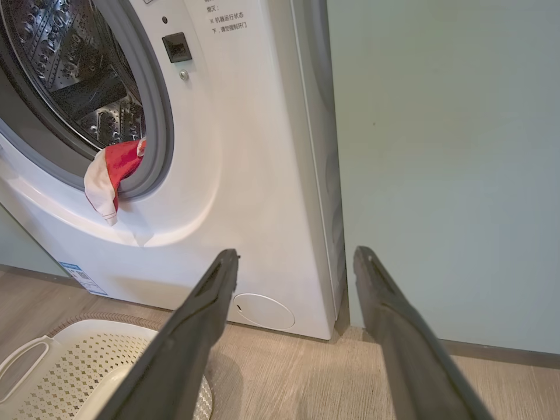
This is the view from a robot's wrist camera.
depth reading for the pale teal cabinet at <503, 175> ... 227 mm.
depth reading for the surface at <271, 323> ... 513 mm.
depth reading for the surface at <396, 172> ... 254 mm.
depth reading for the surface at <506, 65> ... 179 mm.
